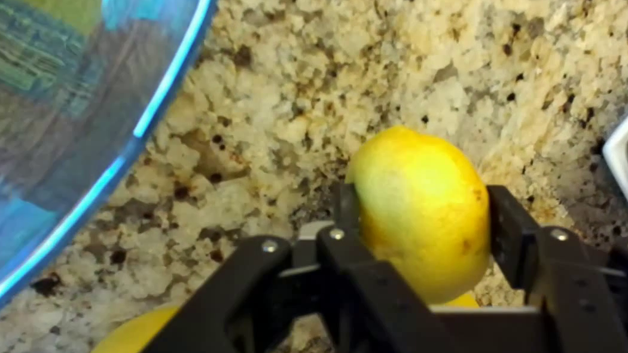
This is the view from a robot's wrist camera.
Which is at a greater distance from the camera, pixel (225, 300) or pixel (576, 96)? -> pixel (576, 96)
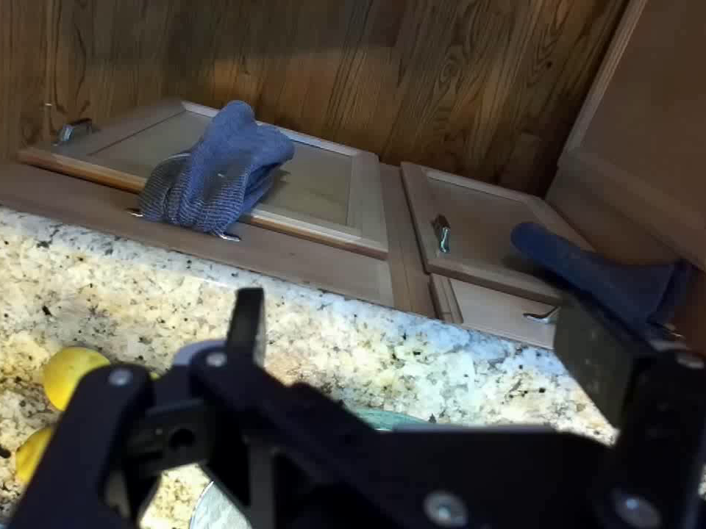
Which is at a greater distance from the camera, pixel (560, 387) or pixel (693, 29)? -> pixel (693, 29)
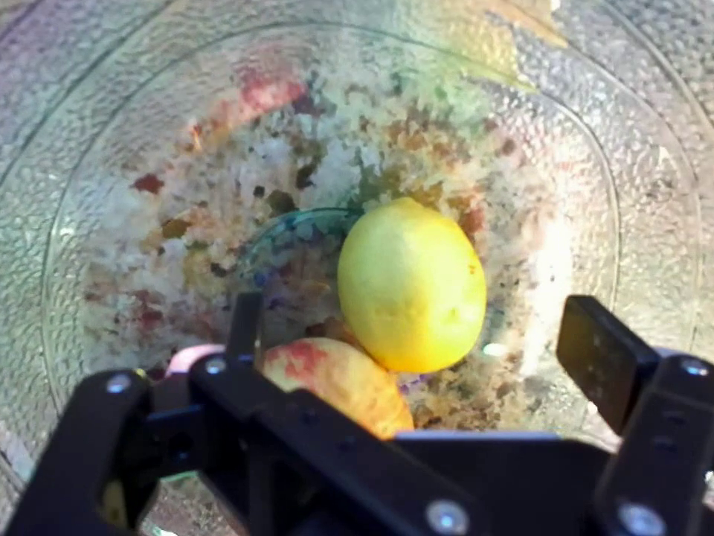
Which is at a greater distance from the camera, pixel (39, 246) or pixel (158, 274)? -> pixel (158, 274)
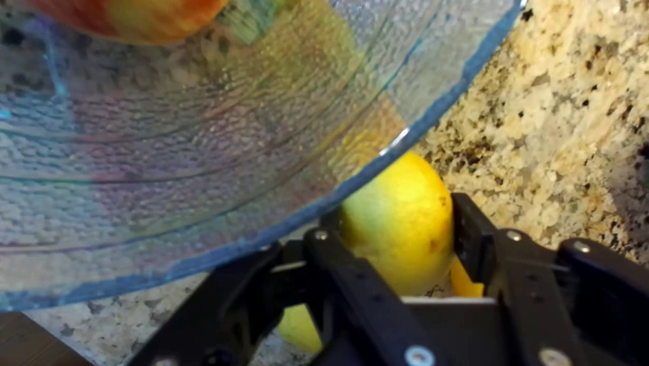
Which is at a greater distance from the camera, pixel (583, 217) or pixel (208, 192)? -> pixel (583, 217)
